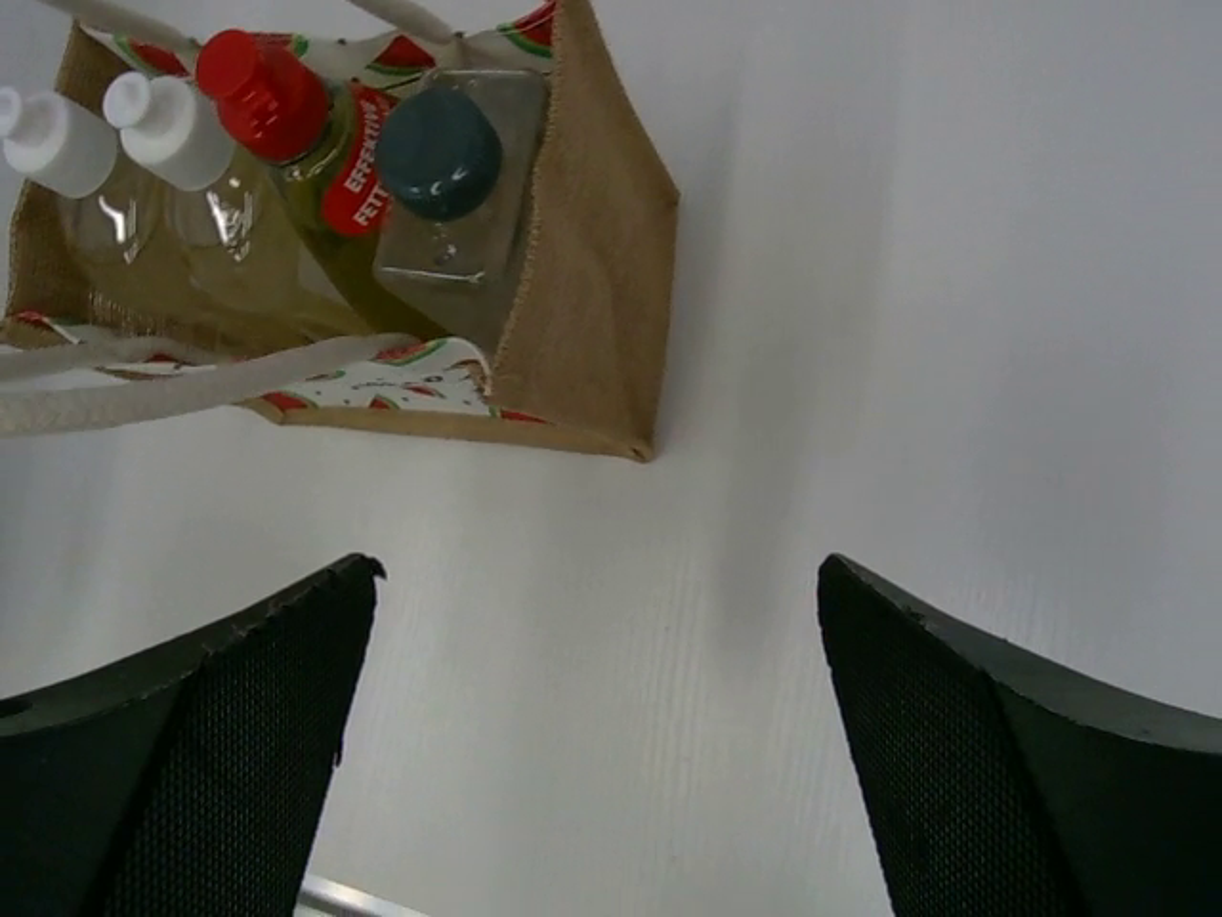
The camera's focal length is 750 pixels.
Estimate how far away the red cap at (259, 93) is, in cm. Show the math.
Actual size: about 2.7 cm
Endpoints: (225, 128), (294, 59)
Size in pixels = sqrt((294 - 225)^2 + (128 - 59)^2) = 98 px
Depth = focal length * actual size / size in pixels = 750 * 2.7 / 98 = 20.7 cm
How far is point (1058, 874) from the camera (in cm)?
7.1
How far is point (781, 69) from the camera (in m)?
0.374
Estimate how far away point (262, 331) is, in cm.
31.1
